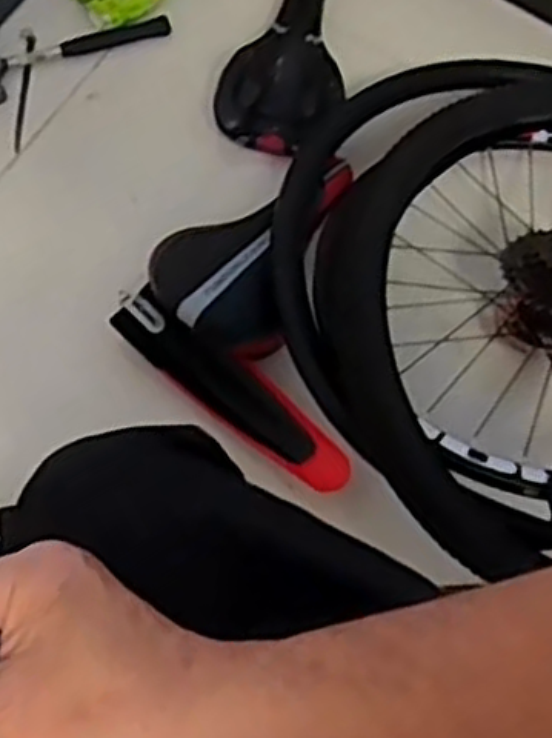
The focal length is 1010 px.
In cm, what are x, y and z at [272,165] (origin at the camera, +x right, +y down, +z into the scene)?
(-0.3, -21.5, 105.8)

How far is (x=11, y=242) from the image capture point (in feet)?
3.589

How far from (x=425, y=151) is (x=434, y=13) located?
254 millimetres

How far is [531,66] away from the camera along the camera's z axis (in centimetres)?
108.1

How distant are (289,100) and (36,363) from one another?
39.5cm

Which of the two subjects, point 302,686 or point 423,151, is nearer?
point 302,686

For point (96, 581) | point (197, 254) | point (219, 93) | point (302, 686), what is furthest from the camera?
point (219, 93)

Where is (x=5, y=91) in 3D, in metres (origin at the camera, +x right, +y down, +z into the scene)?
(-0.314, -0.322, 1.144)

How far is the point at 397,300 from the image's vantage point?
1.064m

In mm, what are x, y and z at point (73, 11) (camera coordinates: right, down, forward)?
(-238, -419, 1158)

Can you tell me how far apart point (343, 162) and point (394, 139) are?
0.193 ft

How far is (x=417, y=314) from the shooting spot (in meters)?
1.063

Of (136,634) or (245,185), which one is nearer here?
(136,634)

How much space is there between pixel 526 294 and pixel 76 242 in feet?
1.563

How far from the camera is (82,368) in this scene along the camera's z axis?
3.360 feet

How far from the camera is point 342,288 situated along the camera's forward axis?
3.092ft

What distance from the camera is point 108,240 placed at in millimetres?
1084

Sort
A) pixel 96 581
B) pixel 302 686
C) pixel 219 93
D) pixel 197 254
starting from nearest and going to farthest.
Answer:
pixel 302 686 → pixel 96 581 → pixel 197 254 → pixel 219 93

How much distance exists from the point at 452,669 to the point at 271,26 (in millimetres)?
959

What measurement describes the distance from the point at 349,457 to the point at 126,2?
600 mm

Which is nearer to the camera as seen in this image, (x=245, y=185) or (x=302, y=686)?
(x=302, y=686)

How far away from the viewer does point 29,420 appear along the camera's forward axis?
39.81 inches

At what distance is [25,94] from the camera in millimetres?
1143
